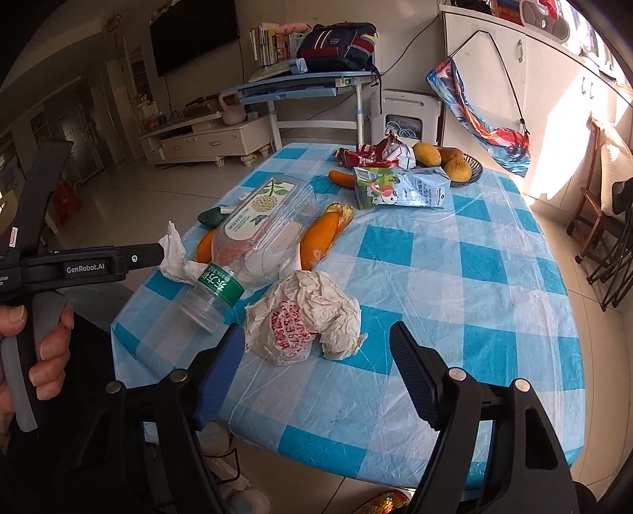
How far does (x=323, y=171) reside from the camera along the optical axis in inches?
15.16

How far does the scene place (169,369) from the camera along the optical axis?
0.549 ft

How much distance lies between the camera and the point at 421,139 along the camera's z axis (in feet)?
3.45

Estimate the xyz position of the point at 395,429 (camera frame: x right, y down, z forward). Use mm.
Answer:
(51, 107, 126)

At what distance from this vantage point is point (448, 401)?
6.1 cm

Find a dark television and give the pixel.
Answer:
(194, 38)

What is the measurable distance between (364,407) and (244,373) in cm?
9.1

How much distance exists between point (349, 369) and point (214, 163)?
1955mm

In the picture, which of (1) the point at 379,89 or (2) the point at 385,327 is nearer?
(2) the point at 385,327

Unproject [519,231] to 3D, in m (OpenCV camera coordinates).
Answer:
(0.272, -0.046, 0.241)

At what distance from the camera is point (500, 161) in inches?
33.27

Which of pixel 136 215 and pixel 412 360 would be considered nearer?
pixel 412 360

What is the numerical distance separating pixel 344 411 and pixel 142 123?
2.97 metres

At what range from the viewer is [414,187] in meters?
0.28

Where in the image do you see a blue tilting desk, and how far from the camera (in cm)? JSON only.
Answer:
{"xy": [300, 85], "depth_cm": 92.9}

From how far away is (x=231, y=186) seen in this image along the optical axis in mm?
1346

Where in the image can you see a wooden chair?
(594, 197)

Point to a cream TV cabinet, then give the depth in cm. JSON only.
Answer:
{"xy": [201, 138], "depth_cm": 148.8}

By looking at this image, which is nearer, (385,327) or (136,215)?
(385,327)

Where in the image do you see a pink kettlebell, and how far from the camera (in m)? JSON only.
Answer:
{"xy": [234, 110], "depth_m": 1.290}

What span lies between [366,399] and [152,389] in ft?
0.43

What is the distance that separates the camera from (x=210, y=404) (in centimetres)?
6.6
